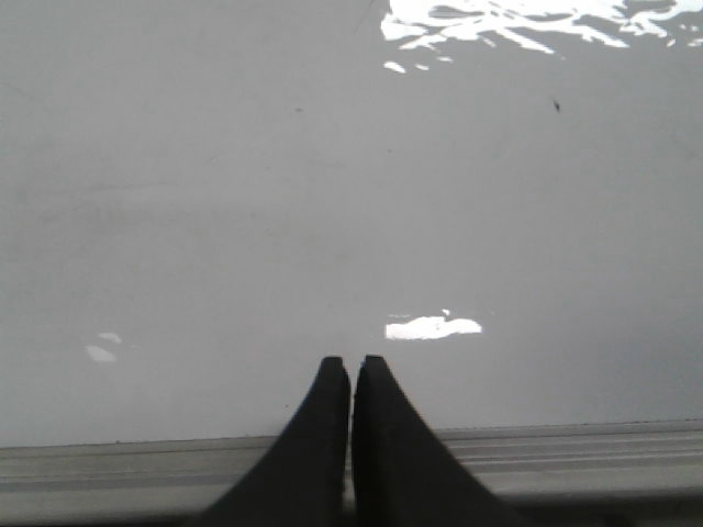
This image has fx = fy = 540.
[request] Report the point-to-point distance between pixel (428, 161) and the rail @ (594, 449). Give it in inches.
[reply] 3.7 in
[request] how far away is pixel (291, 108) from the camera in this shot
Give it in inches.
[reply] 6.5 in
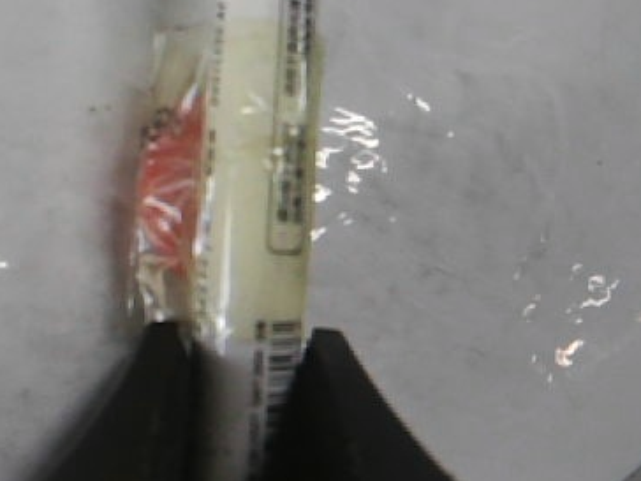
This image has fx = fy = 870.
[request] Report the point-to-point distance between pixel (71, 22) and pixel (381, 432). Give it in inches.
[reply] 2.7 in
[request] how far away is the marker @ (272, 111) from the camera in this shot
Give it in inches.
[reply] 4.0 in
